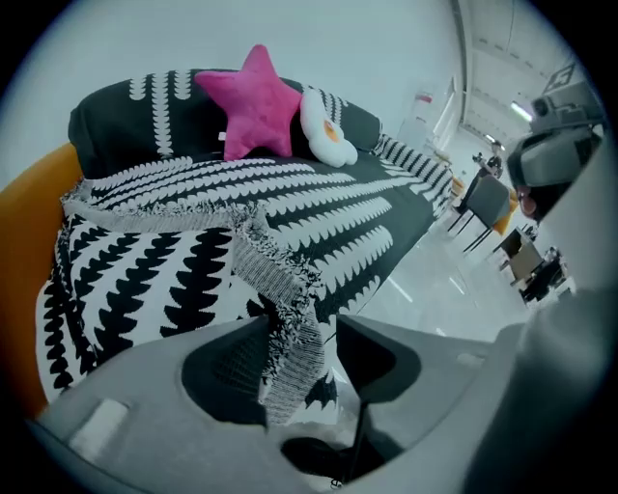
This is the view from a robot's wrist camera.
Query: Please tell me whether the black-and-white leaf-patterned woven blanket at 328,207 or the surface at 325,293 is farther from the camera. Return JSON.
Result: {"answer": "black-and-white leaf-patterned woven blanket at 328,207"}
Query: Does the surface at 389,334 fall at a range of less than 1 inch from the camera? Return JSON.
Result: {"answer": false}
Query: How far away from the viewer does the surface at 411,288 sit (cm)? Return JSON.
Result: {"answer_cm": 91.2}
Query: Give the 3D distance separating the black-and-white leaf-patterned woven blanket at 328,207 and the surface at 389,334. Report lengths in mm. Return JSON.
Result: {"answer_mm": 228}
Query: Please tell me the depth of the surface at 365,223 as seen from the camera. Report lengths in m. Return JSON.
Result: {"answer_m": 0.269}
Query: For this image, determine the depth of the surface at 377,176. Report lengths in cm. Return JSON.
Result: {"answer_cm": 51.2}
